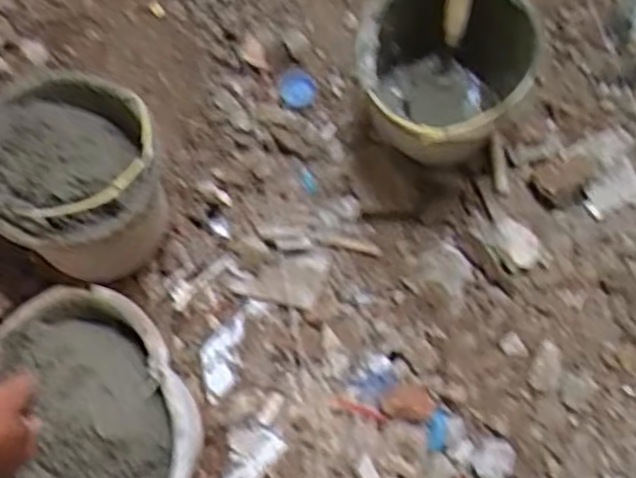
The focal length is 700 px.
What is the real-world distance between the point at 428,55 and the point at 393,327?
43.2cm

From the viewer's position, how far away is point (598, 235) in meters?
1.089

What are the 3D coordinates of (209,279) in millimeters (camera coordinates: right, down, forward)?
(-159, 59, 1031)

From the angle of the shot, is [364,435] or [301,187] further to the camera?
[301,187]

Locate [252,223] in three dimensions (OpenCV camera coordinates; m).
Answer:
(-0.100, -0.023, 1.074)

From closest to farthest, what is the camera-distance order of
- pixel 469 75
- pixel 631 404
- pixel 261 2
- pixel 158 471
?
pixel 158 471
pixel 631 404
pixel 469 75
pixel 261 2

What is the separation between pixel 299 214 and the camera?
3.569 feet

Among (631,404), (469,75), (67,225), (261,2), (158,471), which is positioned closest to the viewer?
(158,471)

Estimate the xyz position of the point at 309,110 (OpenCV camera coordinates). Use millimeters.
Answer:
(-14, -210, 1155)

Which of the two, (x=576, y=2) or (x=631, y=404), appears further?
(x=576, y=2)

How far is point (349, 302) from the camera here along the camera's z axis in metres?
1.028

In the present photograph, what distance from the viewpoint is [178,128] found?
3.695 ft

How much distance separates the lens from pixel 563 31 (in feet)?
4.086

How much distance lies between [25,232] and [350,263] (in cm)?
44.8

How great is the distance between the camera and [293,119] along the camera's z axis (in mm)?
1154

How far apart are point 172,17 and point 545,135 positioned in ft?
2.169

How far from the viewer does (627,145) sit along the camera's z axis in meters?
1.178

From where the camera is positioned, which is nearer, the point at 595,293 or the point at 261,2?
the point at 595,293

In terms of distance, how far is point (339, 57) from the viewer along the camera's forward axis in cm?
111.7

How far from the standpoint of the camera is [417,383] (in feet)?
3.209

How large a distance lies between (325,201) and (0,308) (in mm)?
495

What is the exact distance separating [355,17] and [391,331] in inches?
21.60

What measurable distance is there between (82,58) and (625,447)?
1.020 metres
